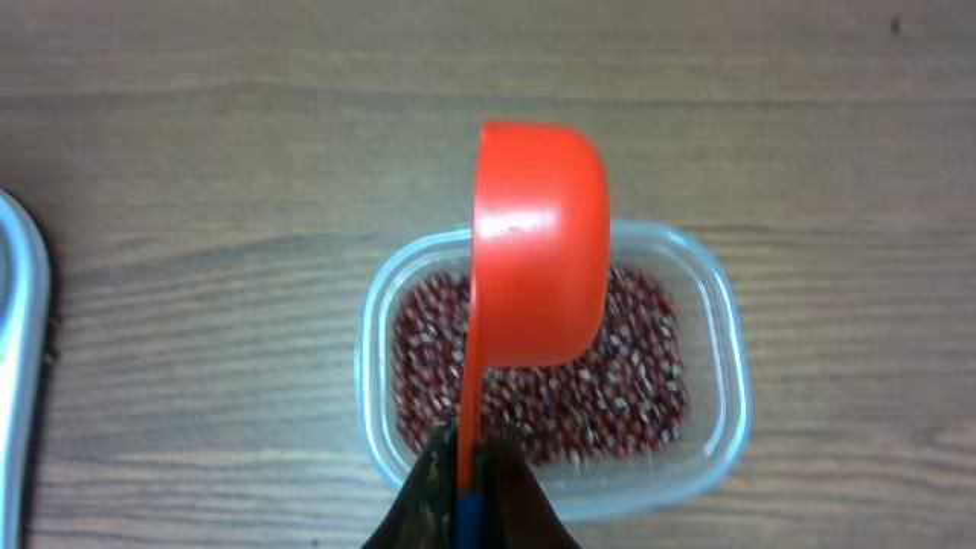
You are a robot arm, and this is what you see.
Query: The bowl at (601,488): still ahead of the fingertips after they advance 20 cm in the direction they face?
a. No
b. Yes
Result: a.
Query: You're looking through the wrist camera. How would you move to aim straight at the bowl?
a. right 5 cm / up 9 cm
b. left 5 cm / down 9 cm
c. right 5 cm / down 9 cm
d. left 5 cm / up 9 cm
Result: c.
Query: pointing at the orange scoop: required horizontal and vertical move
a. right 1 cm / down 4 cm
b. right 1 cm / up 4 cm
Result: b.
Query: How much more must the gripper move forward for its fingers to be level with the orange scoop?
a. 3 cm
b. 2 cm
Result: b.
